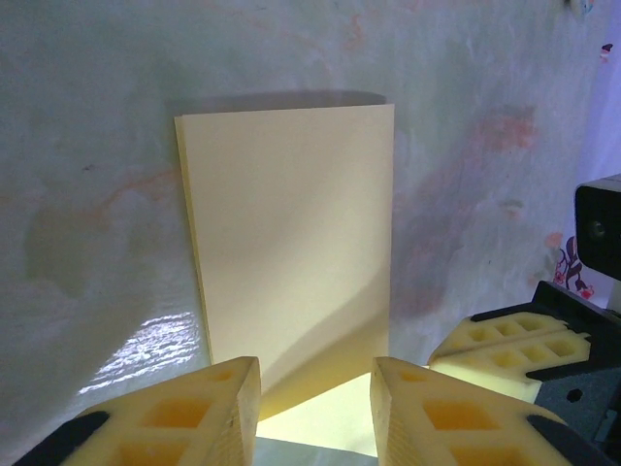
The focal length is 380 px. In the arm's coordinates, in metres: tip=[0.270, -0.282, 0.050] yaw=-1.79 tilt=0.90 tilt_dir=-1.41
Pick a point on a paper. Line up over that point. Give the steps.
Paper: at (289, 186)
Going straight down, the gripper lands at: (225, 310)
Error right in the image ≈ 0.027 m
Error up in the image ≈ 0.037 m
Image right, in the arm's axes = (cos(yaw), sin(yaw)) = (cos(-1.79), sin(-1.79)) = (-0.217, -0.976)
Image up, in the arm's axes = (-sin(yaw), cos(yaw)) = (0.976, -0.217)
Move = error right × image right + error up × image up = 0.027 × (-0.217, -0.976) + 0.037 × (0.976, -0.217) = (0.030, -0.034) m
Goal = tip + move = (0.270, -0.282) + (0.030, -0.034) = (0.300, -0.316) m
Length of the move = √(0.030² + (-0.034)²) = 0.045 m
Lined up before moving (within 0.02 m)? 0.045 ≥ 0.02, so no
